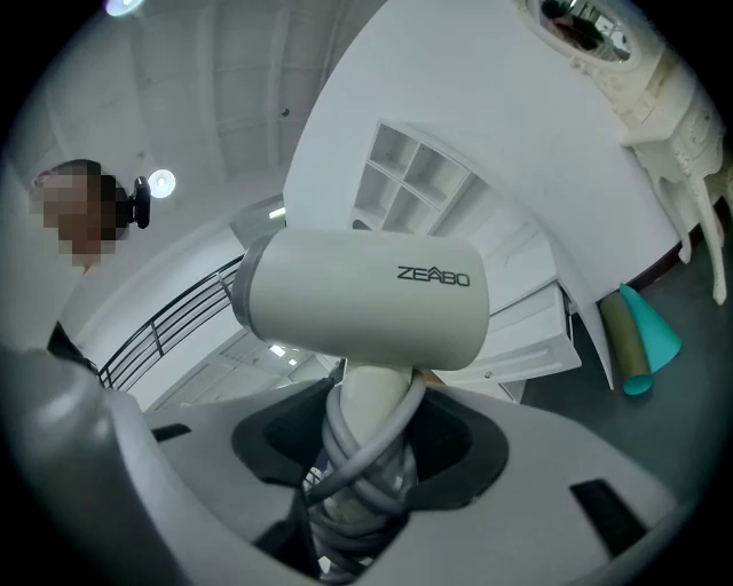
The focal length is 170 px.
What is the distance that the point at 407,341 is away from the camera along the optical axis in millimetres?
75

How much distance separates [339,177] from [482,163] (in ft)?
4.43

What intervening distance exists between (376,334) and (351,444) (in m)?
0.05

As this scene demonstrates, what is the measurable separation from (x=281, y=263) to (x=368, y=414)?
0.09m

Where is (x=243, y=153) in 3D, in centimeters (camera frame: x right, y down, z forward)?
(-298.2, -334.2, 294.5)

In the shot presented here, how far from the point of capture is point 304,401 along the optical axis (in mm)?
68

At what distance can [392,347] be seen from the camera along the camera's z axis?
7.7 cm

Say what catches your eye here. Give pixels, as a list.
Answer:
- grey cord (364, 452)

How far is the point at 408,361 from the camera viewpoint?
0.273ft

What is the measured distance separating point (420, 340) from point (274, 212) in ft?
17.63

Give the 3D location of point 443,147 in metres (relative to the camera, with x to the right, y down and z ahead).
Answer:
(0.432, -0.822, 0.757)

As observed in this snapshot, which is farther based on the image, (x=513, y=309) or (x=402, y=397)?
(x=513, y=309)

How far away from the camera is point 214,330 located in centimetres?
217.5

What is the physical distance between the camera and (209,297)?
8.065 feet

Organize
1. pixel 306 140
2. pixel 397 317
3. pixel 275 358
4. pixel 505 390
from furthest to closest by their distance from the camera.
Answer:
pixel 275 358
pixel 306 140
pixel 505 390
pixel 397 317

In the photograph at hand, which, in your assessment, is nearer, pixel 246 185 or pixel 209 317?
pixel 209 317

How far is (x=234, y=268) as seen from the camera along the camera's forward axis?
284.6cm

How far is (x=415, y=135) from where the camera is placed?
74.4 cm
